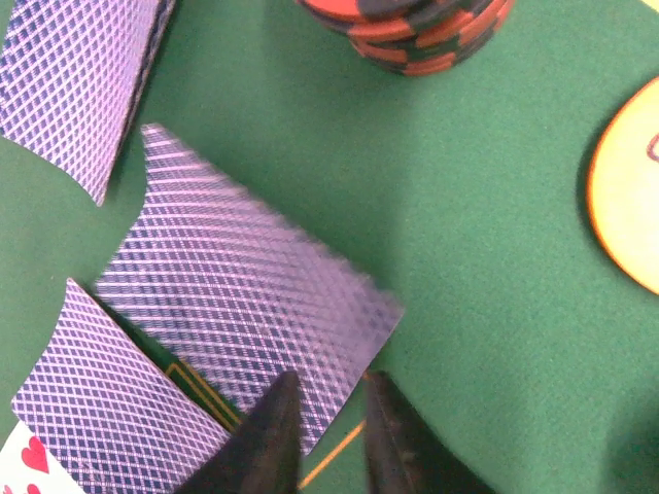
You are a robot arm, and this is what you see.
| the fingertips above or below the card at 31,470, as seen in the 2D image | above |
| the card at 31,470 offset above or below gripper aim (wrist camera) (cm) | down: 7.4 |
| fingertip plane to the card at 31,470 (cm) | 3.3 |
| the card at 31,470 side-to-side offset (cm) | left: 11.7 |
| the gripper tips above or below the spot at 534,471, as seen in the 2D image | above |
